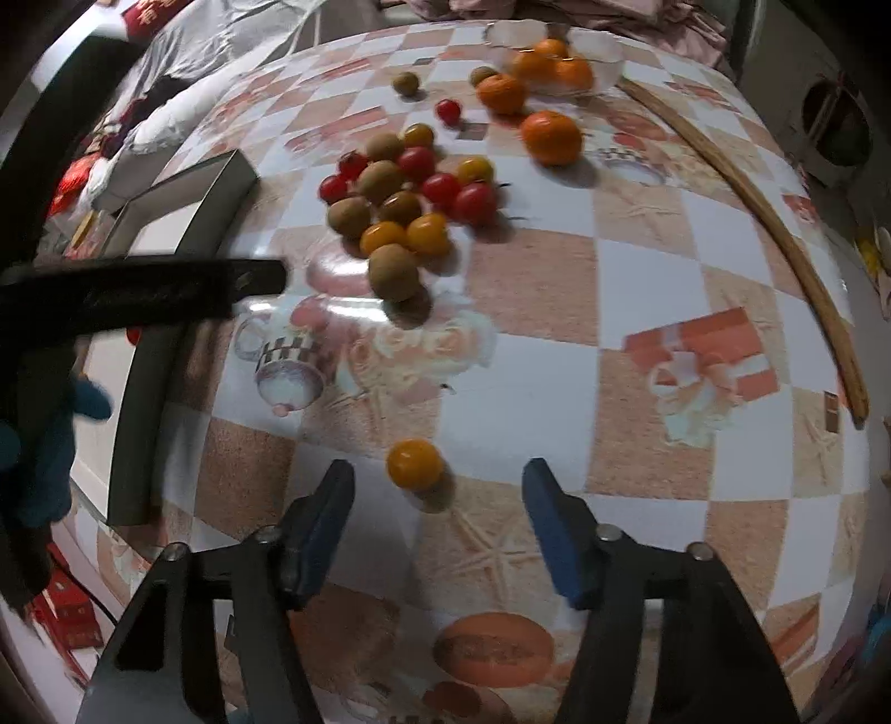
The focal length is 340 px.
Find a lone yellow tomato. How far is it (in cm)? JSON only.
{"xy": [415, 464], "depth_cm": 12.3}
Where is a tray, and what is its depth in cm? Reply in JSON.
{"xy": [162, 357], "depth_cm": 16.8}
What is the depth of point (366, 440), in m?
0.146
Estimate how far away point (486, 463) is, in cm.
13.5
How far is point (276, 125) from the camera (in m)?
0.246
